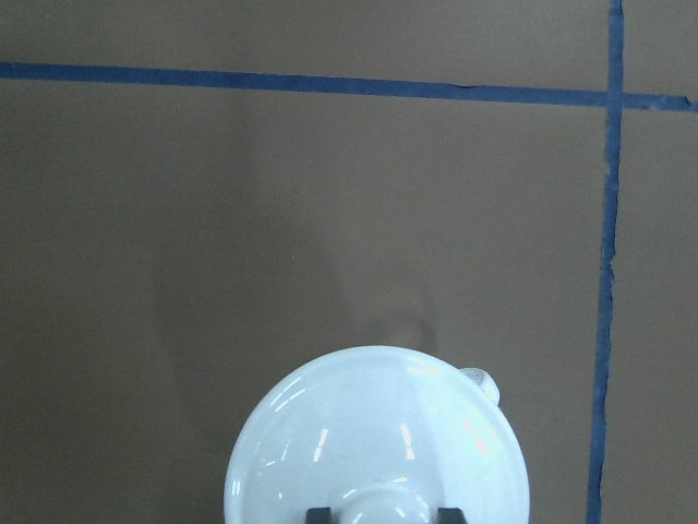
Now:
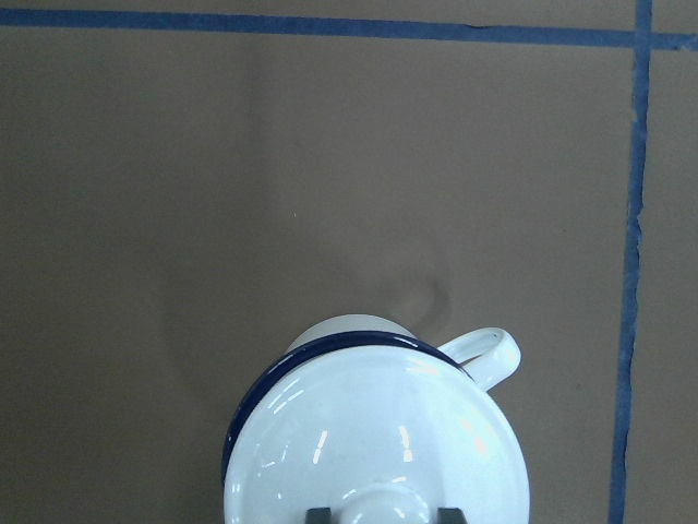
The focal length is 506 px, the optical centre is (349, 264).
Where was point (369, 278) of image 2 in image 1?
[361, 317]
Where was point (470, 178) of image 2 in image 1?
[456, 225]
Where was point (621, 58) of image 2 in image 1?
[595, 116]
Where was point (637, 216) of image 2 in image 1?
[610, 262]
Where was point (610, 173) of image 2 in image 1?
[585, 221]
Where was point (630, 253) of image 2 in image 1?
[604, 296]
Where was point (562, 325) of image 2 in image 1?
[541, 363]
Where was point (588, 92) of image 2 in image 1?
[565, 147]
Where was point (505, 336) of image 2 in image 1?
[486, 377]
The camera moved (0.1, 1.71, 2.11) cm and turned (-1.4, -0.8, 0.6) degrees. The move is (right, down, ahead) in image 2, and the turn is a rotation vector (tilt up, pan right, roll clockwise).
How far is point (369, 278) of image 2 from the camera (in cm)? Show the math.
Same point in image 1: (361, 317)
Lens distortion: small
Without the rotation = (361, 317) rotated by (1.4, 0.8, -0.6) degrees = (369, 304)
Shift in y = 304 - 278 = 26 px
Pixels from centre = 304 - 264 = 40 px
Depth = (focal length · move down - pixels from centre · move ahead) / shift = (506 · 1.71 - 40 · 2.11) / 26 = (865.26 - 84.4) / 26 = 780.86 / 26 = 30.0 cm
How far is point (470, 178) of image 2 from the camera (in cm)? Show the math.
Same point in image 1: (456, 225)
Lens distortion: small
Without the rotation = (456, 225) rotated by (1.4, 0.8, -0.6) degrees = (463, 211)
Shift in y = 211 - 178 = 33 px
Pixels from centre = 211 - 264 = -53 px
Depth = (focal length · move down - pixels from centre · move ahead) / shift = (506 · 1.71 - (-53) · 2.11) / 33 = (865.26 - (-111.83)) / 33 = 977.09 / 33 = 29.6 cm
